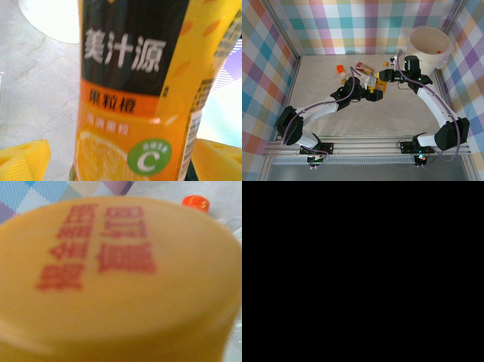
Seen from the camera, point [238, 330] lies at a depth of 11 in.
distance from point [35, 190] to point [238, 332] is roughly 26 in
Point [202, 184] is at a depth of 22 in.
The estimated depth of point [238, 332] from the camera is 11 in.
